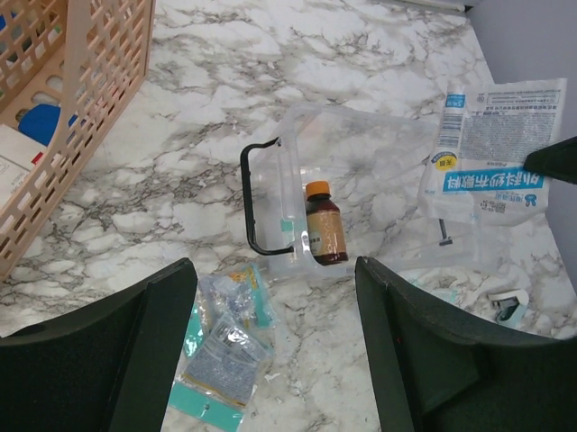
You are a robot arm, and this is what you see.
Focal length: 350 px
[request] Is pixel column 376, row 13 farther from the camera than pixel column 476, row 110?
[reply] Yes.
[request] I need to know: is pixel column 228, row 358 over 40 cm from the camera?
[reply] No.
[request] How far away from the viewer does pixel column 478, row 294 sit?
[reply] ~54.1 cm.
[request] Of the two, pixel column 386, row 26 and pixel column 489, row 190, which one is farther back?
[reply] Pixel column 386, row 26.
